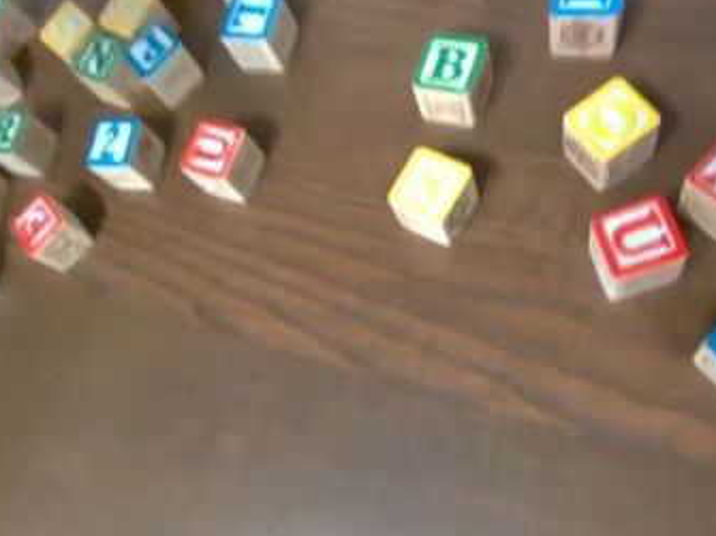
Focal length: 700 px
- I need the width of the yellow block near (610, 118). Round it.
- Approx. 3 centimeters.
